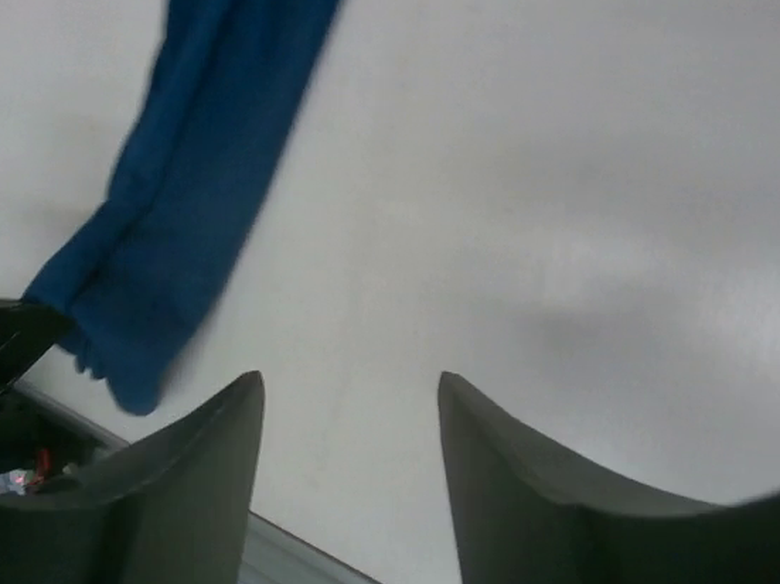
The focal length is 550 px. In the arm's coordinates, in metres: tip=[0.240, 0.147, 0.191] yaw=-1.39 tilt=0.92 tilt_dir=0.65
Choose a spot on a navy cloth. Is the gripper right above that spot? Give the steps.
Navy cloth: at (140, 276)
Where the gripper would land: (523, 326)
Gap right in the image ≈ -0.312 m
Gap up in the image ≈ 0.030 m
Image right, in the arm's axes = (cos(yaw), sin(yaw)) = (cos(-1.39), sin(-1.39)) = (0.180, -0.984)
Image up, in the arm's axes = (-sin(yaw), cos(yaw)) = (0.984, 0.180)
Move = gap right · image right + gap up · image up = -0.312 · (0.180, -0.984) + 0.030 · (0.984, 0.180) = (-0.027, 0.312) m
Goal = tip + move = (0.240, 0.147) + (-0.027, 0.312) = (0.213, 0.459) m
Distance to move = √((-0.027)² + 0.312²) = 0.313 m
Lined up (within 0.02 m)? 0.313 ≥ 0.02, so no
